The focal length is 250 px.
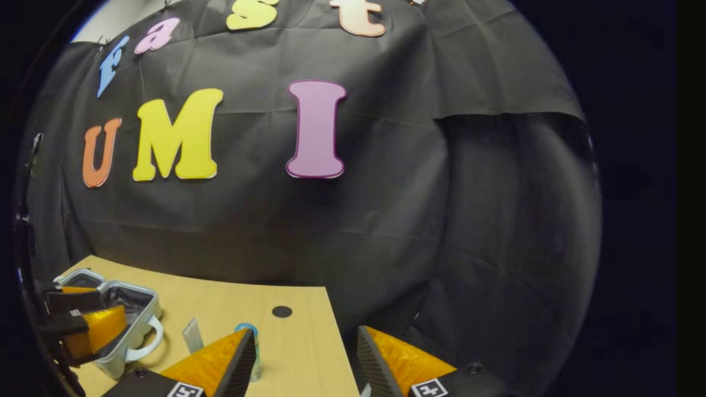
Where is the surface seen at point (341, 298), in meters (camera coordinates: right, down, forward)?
(-0.029, 0.391, 0.826)

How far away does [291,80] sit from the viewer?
2.364 ft

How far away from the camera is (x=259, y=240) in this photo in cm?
74.2

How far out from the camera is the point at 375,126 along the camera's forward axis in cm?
79.4

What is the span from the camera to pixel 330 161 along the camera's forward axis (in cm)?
76.4

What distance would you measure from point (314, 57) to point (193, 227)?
0.754 meters

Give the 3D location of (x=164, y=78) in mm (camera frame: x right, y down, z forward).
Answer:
(-601, -527, 615)

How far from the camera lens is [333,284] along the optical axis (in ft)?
2.666

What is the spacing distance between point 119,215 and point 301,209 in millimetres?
682

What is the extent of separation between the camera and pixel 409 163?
2.740 ft

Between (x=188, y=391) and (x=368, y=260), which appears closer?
(x=188, y=391)

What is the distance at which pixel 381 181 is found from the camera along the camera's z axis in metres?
0.816

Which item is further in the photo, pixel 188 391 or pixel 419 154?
pixel 419 154

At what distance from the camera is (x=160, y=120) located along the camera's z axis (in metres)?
0.630

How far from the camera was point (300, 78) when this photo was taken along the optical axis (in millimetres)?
726

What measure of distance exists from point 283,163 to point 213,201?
0.255m

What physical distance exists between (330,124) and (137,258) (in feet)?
2.823

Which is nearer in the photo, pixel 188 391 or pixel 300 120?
pixel 188 391

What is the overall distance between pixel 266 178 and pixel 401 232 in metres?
0.479

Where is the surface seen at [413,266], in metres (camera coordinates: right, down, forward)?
(0.228, 0.265, 0.876)

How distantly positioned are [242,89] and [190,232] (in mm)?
554
